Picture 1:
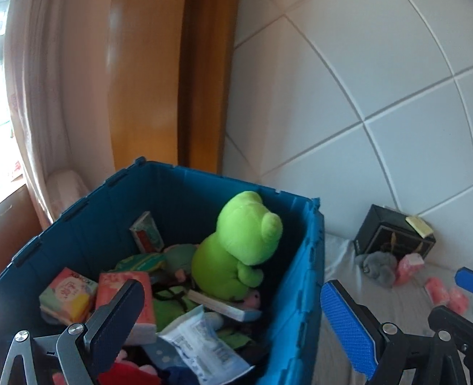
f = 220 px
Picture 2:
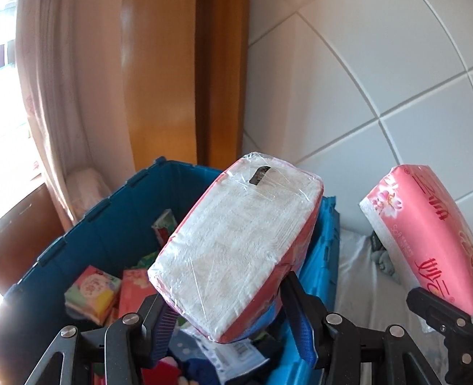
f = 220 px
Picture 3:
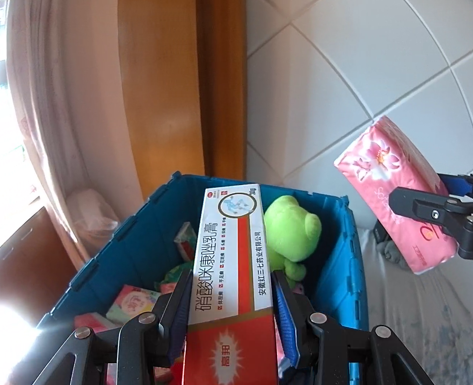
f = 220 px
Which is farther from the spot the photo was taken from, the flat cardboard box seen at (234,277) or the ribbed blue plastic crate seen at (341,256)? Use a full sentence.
Between the flat cardboard box seen at (234,277) and the ribbed blue plastic crate seen at (341,256), the more distant from the lens is the ribbed blue plastic crate.
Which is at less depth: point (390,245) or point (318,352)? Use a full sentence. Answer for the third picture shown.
When point (390,245) and point (318,352) are compared by distance to the camera, the closer is point (318,352).
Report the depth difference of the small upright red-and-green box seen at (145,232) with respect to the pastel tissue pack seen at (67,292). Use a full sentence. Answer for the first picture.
Depth-wise, the small upright red-and-green box seen at (145,232) exceeds the pastel tissue pack seen at (67,292) by 24.2 centimetres.
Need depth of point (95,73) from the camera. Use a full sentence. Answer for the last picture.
From the look of it, point (95,73) is 82.8 centimetres from the camera.
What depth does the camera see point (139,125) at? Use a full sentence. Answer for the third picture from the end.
Along the camera's viewing axis, point (139,125) is 66.4 centimetres out.
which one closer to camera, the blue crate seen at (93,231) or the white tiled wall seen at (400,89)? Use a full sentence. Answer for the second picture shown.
Of the white tiled wall seen at (400,89) and the blue crate seen at (93,231), the one nearer the lens is the blue crate.
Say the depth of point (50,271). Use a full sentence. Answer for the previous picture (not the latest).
Looking through the camera, point (50,271) is about 24.1 centimetres away.
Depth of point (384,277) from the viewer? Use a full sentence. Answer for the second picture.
From where the picture was taken, point (384,277) is about 58.2 centimetres away.
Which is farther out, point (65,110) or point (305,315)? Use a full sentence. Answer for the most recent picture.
Of the two, point (65,110) and point (305,315), the farther is point (65,110).
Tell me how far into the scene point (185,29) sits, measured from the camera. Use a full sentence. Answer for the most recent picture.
Point (185,29) is at a depth of 50.5 centimetres.
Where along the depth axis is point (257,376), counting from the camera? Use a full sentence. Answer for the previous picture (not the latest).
Point (257,376) has a depth from the camera of 23.8 centimetres.
